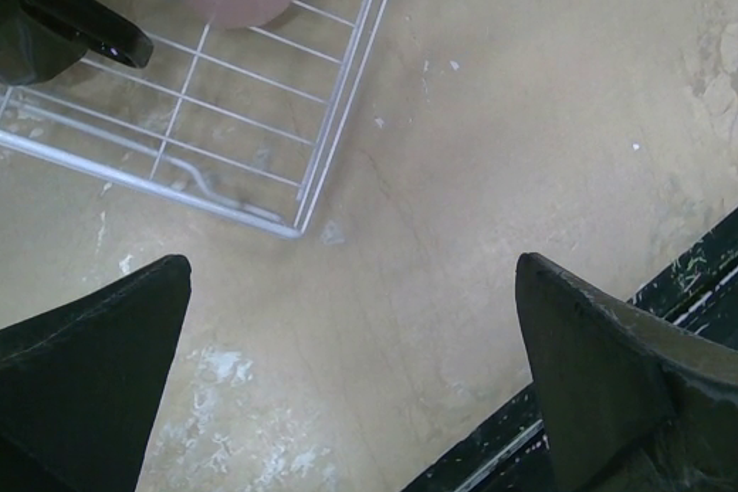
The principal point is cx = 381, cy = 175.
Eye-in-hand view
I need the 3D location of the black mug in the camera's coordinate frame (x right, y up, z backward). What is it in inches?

(-6.1, 2.7, -8.9)

